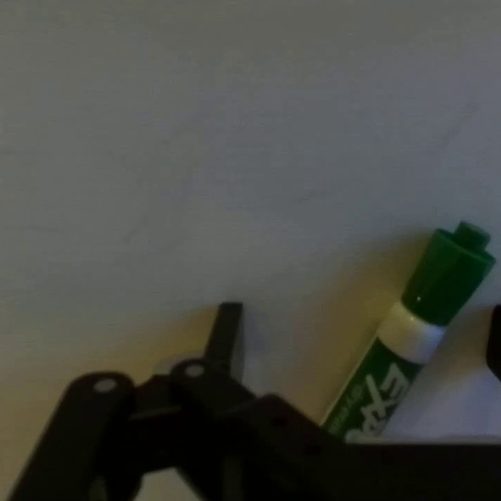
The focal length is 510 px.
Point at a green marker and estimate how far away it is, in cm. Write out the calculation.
Position in the image: (454, 266)
Endpoints: (384, 318), (435, 348)
Size in pixels = √((435 - 384)² + (348 - 318)²) = 59 px
Actual size ≈ 1.7 cm
Distance = focal length × actual size / size in pixels = 510 × 1.7 / 59 = 14.7 cm
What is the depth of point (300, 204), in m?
0.147
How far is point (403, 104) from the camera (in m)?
0.137
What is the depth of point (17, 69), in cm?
13.3
